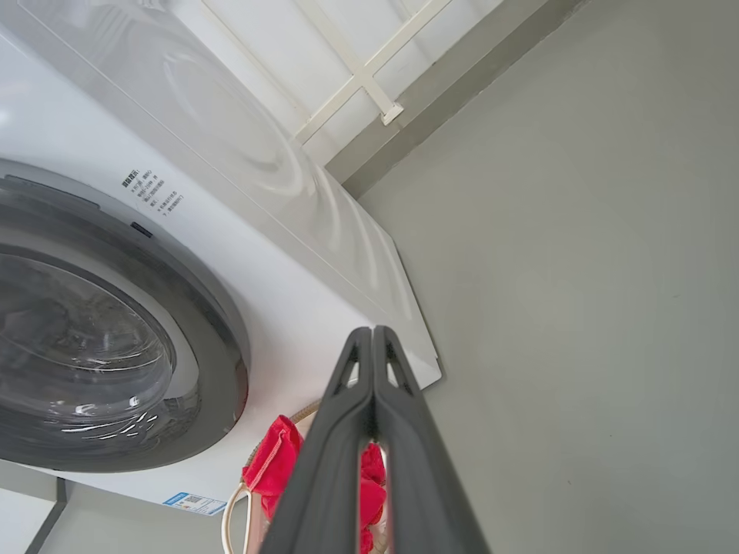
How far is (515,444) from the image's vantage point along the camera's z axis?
48.1cm

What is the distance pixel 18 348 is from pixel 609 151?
3.158 feet

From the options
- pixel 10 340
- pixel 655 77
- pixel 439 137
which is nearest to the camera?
pixel 10 340

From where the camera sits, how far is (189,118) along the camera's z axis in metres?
0.430

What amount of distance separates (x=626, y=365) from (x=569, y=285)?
0.476 feet

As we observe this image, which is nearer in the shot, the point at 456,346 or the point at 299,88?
the point at 456,346

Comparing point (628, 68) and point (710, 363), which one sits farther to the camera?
point (628, 68)

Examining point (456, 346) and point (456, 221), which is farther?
point (456, 221)

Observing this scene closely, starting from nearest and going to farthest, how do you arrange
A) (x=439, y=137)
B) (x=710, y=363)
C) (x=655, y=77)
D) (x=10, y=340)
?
(x=710, y=363) → (x=10, y=340) → (x=655, y=77) → (x=439, y=137)

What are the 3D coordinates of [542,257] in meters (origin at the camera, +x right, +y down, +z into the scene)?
(0.282, -0.032, 0.621)

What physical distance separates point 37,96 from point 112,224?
117 mm

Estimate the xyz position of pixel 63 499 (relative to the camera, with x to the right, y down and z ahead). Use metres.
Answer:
(-1.315, 0.960, 1.546)

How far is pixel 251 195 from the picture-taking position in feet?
1.449

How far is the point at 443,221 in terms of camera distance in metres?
0.864

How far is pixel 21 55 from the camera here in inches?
11.02

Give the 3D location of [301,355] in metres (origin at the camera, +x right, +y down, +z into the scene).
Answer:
(-0.093, 0.107, 0.518)

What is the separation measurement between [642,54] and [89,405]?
3.828ft

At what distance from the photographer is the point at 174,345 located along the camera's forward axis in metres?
0.447

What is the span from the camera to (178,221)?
378 millimetres

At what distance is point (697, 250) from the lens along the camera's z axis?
46.4 centimetres

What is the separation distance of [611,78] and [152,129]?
85.3 cm

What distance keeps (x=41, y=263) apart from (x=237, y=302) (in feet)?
0.644

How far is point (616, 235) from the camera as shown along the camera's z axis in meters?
0.553
